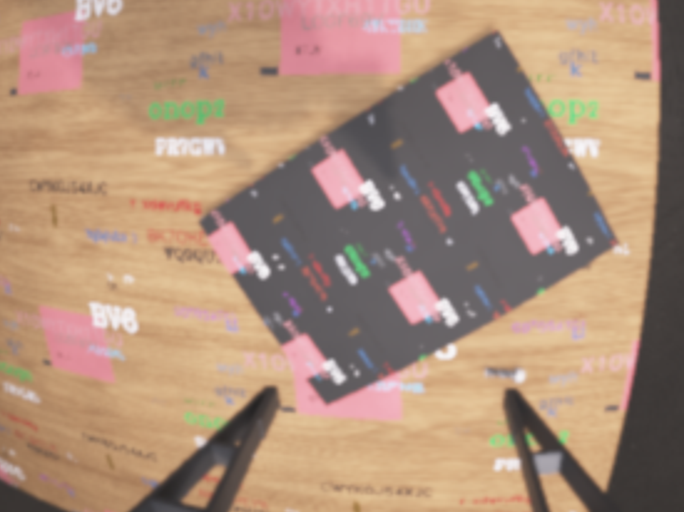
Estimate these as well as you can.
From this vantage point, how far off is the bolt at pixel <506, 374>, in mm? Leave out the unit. 301
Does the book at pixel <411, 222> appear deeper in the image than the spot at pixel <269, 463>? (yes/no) No.
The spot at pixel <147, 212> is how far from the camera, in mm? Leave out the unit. 322
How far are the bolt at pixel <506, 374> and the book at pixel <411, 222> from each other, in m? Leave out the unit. 0.121
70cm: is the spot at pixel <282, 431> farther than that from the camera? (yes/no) No.
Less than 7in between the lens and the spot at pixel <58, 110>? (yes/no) No.
